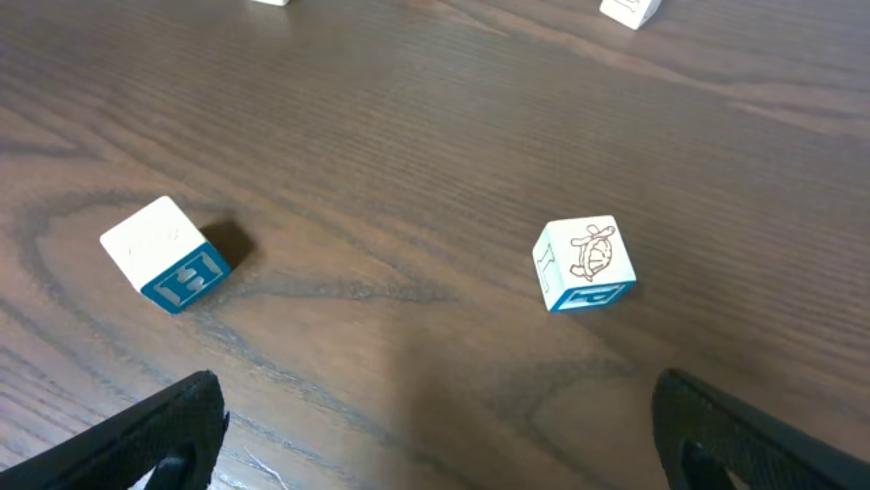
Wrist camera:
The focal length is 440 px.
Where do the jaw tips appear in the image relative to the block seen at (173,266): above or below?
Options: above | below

below

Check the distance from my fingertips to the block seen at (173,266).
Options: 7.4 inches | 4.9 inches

4.9 inches

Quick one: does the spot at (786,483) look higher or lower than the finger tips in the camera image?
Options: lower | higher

lower

